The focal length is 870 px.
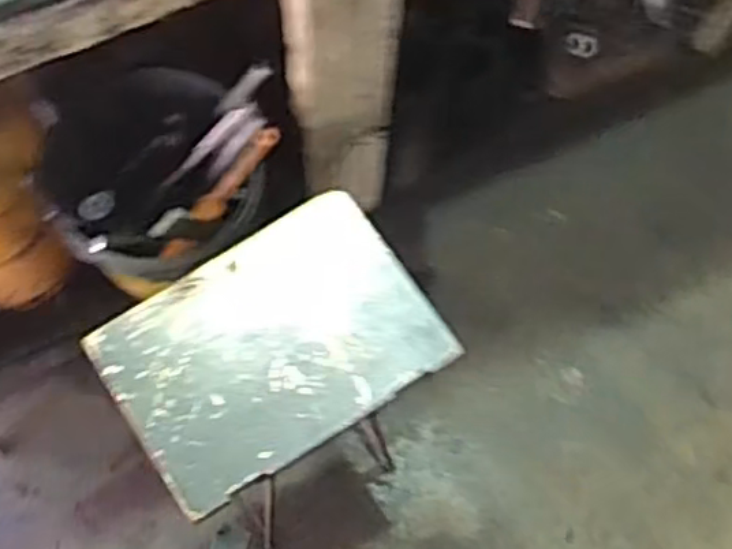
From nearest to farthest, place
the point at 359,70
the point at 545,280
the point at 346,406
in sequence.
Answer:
the point at 346,406
the point at 359,70
the point at 545,280

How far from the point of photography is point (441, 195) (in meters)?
1.751

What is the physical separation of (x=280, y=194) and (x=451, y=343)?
0.474 meters

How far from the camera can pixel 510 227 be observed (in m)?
1.772

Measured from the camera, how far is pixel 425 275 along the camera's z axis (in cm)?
174.2

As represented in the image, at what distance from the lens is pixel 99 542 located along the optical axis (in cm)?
146.8

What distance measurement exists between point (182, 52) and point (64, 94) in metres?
0.191

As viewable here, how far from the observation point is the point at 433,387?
1.629 metres

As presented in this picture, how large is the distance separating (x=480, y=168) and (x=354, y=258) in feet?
2.283

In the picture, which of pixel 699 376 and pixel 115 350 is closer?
pixel 115 350

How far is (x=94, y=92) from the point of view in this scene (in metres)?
1.295

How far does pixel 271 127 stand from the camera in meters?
1.268

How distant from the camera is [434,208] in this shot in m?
1.751

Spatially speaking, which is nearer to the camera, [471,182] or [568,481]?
[568,481]

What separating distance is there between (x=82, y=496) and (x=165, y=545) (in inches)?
8.02

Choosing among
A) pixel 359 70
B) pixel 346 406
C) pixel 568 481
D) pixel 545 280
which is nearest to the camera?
pixel 346 406

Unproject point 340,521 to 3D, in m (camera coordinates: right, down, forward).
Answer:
(-0.045, 0.442, 1.526)

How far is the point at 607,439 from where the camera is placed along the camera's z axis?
5.263ft

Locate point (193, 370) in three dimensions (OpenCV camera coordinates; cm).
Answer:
(-21.5, 12.0, 106.4)

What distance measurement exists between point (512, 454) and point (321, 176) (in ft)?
2.033

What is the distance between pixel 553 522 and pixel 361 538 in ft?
1.142

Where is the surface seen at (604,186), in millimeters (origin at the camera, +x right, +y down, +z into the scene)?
(471, -172, 1781)

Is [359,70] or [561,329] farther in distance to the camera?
[561,329]
